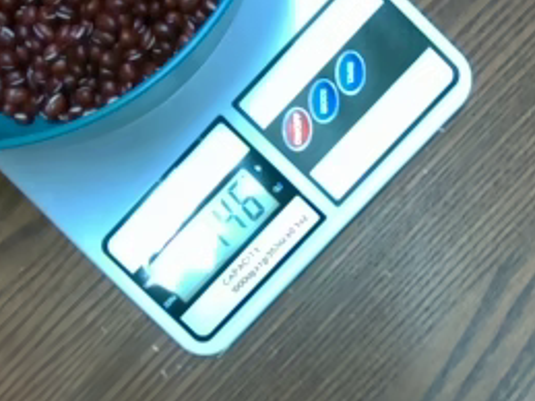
Question: From this vantage point, how far off is the display seen at x=240, y=207? Use centimetres.
Answer: 25.4 cm or so.

Question: How big is the display seen at x=240, y=207 along its longest side? Use centimetres.
Answer: Looks like 5.4 cm.

Question: How wide does the hand have to open to take the display seen at x=240, y=207? Use centimetres.
Answer: The display seen at x=240, y=207: about 2.0 cm.

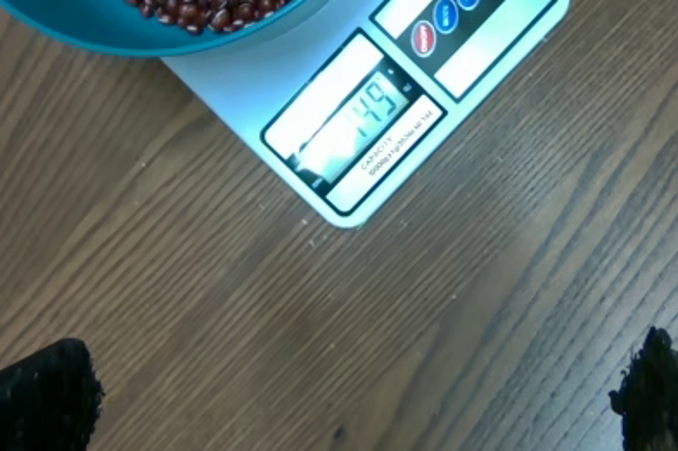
Question: From this vantage point, how far off is the display seen at x=379, y=102? Use centimetres.
Answer: 25.4 cm or so.

